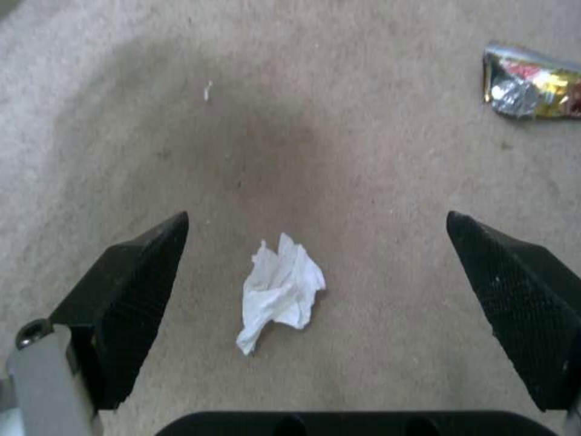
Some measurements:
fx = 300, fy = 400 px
<question>From the viewpoint of this shot, is point (278, 58) under 200 mm away? (yes/no)</question>
<answer>No.</answer>
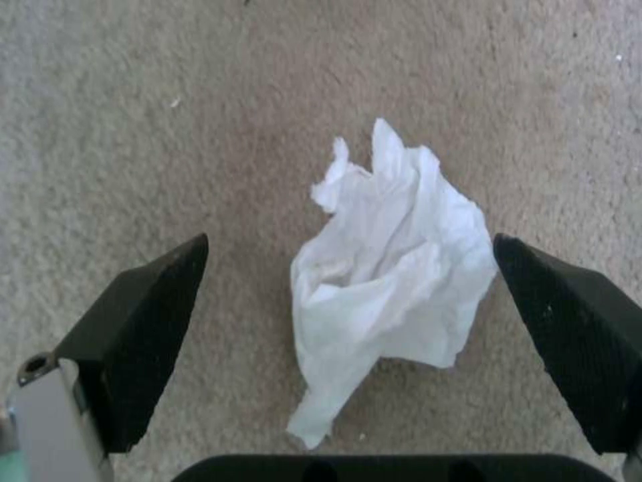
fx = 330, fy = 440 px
<question>From the viewpoint of this shot, is the white tissue wad at (388, 281) under 90 mm away? (yes/no)</question>
<answer>No.</answer>
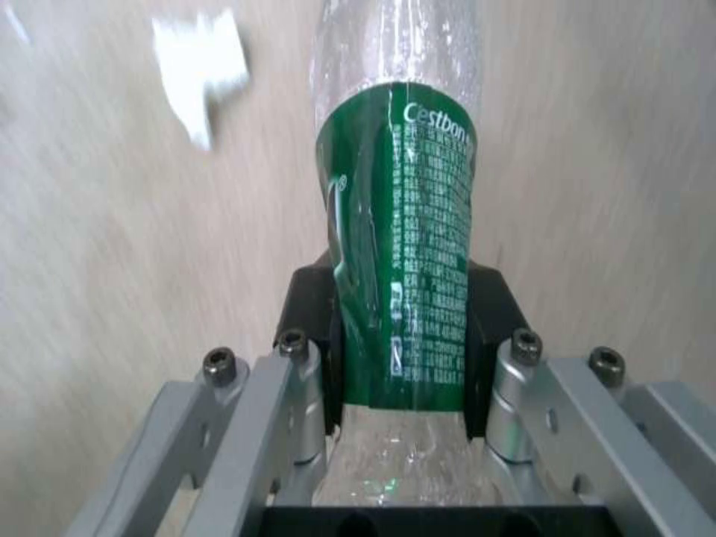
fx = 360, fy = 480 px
<question>From the viewpoint of this shot, is point (49, 273) under 400 mm away? (yes/no)</question>
<answer>Yes.</answer>
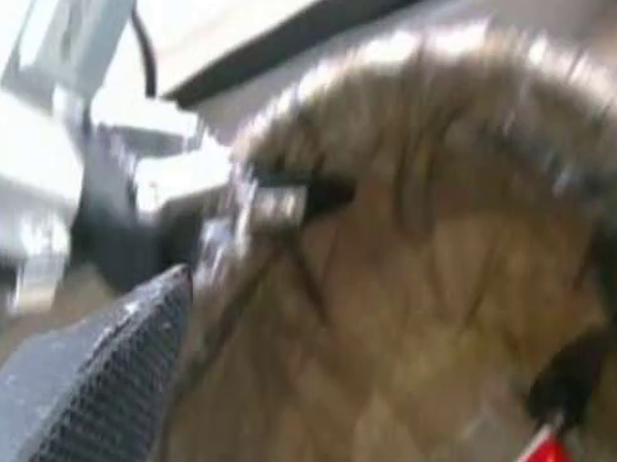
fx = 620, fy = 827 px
<question>From the viewpoint of this shot, is point (566, 4) under 2000 mm away? (yes/no)</question>
<answer>Yes.</answer>
